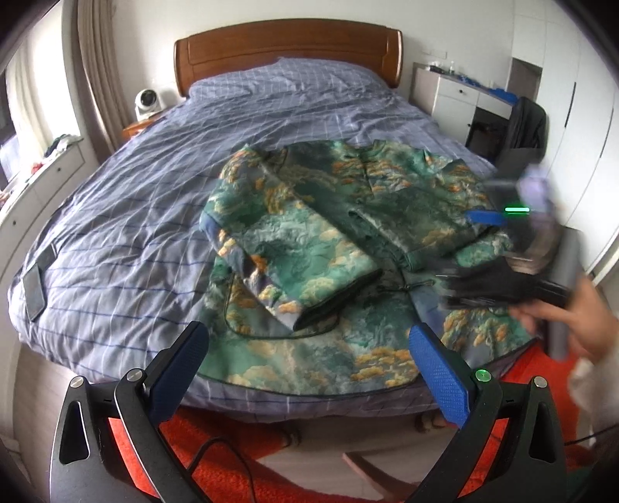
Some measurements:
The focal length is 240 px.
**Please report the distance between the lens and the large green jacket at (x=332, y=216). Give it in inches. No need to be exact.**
15 inches

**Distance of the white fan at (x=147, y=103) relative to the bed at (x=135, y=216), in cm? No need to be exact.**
191 centimetres

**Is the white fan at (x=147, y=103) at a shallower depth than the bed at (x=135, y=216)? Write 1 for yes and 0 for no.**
0

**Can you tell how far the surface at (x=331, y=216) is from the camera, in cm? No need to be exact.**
39 centimetres

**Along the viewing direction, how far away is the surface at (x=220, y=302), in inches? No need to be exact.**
11 inches

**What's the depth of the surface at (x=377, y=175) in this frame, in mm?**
496 millimetres

